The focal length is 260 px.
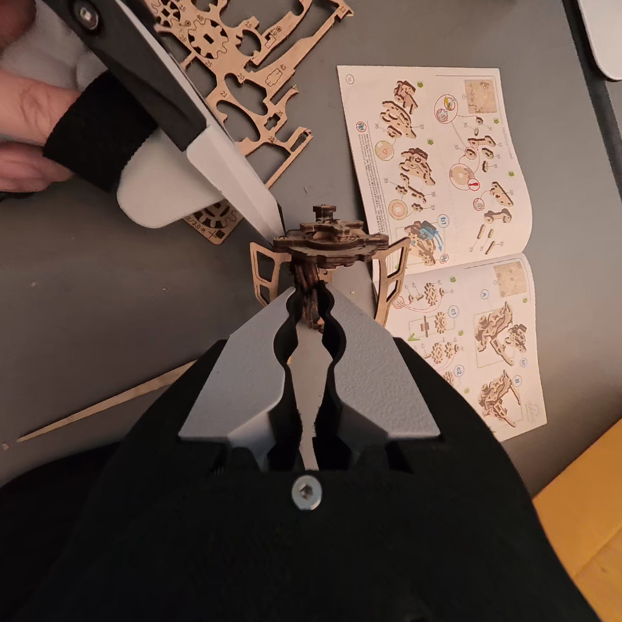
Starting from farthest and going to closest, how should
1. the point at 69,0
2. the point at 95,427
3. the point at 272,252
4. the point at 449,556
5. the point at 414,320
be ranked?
the point at 414,320 > the point at 95,427 > the point at 272,252 > the point at 69,0 > the point at 449,556

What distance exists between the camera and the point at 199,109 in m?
0.094

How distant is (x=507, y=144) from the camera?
0.212 metres

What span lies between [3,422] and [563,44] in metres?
0.493

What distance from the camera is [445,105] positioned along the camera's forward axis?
20.1 cm

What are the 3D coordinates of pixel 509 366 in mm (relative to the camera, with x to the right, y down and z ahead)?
(167, 47, 220)

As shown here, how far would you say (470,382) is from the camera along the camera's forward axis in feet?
0.695

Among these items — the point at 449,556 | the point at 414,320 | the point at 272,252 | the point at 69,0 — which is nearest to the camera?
the point at 449,556

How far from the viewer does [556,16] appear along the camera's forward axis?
224 mm

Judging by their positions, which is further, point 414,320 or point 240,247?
point 414,320

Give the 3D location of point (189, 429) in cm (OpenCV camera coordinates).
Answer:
(-3.0, 3.0, 6.6)

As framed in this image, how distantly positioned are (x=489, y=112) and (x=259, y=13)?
185mm

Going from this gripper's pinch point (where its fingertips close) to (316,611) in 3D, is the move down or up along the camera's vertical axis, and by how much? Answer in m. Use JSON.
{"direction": "down", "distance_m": 0.056}

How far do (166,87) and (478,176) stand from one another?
215 mm

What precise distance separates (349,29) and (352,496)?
0.268 metres

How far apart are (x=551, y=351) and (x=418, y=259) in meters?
0.157

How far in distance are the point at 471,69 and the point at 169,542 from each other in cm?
31.8

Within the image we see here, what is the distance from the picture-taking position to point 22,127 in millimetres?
91

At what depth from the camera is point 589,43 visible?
0.234 metres

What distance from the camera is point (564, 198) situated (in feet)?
0.760

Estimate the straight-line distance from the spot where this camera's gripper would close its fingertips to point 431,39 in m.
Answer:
0.218

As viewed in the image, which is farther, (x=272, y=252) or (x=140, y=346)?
(x=140, y=346)

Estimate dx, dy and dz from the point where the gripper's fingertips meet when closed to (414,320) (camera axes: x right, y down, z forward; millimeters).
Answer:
(79, 21, 43)

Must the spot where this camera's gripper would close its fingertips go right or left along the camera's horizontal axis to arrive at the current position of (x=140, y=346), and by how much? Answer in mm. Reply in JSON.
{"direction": "left", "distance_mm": 102}

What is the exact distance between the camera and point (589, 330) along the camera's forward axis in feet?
0.793

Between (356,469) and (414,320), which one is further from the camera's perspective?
(414,320)

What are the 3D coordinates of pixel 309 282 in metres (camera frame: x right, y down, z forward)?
(-0.001, -0.015, 0.135)
